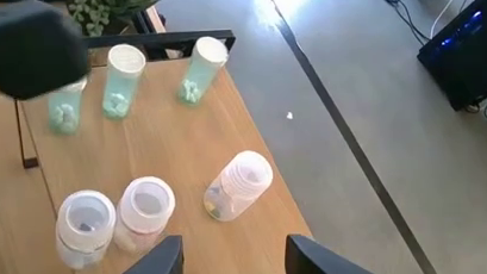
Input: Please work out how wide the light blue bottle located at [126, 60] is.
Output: 0.9 in.
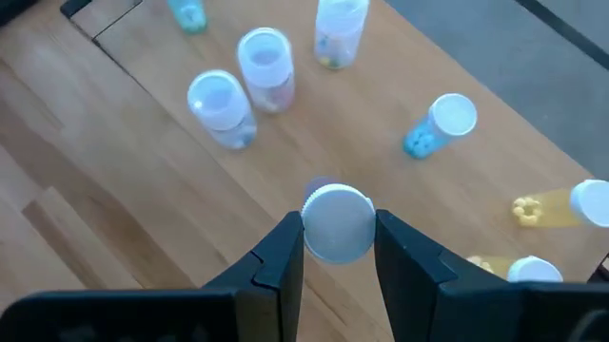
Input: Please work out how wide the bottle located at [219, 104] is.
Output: 1.2 in.
